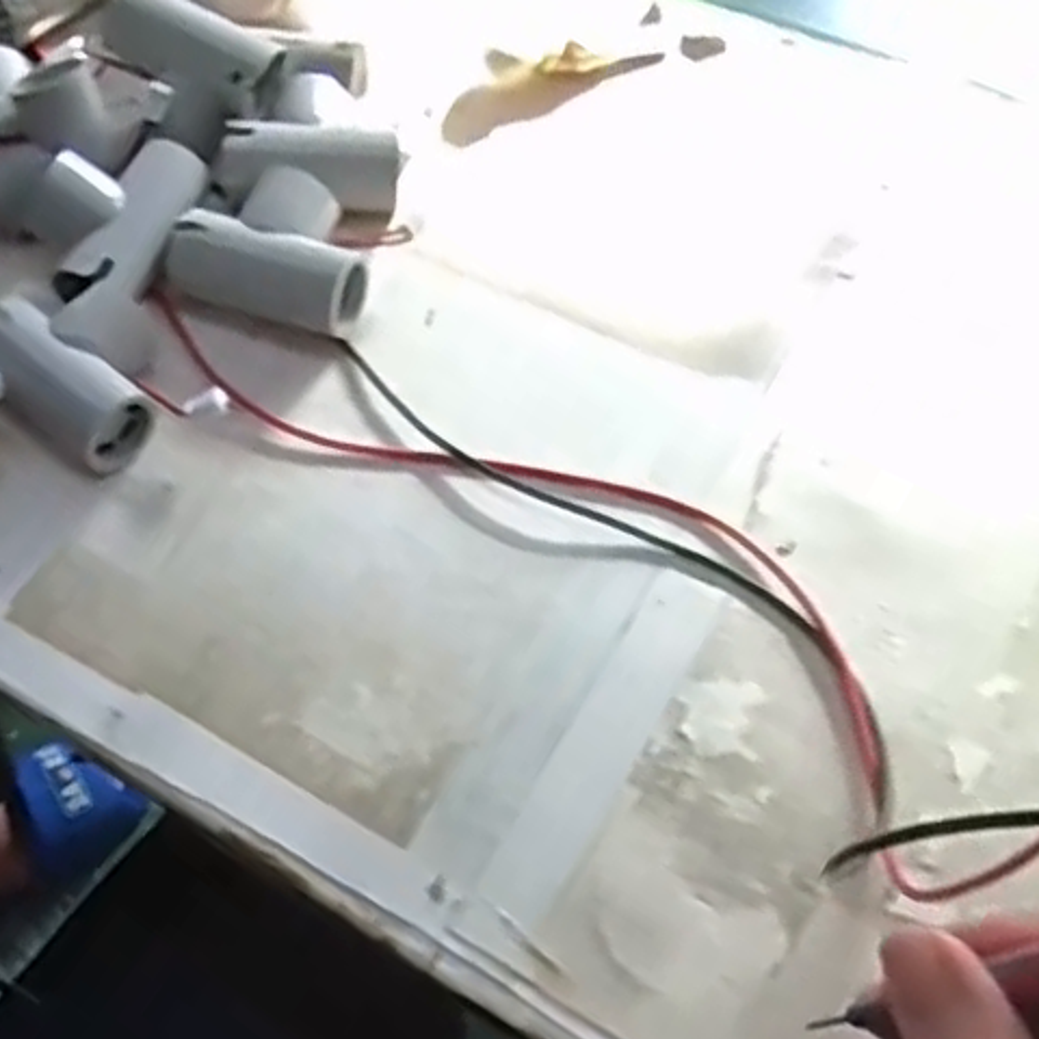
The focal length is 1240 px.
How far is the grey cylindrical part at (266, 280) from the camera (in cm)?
48.6
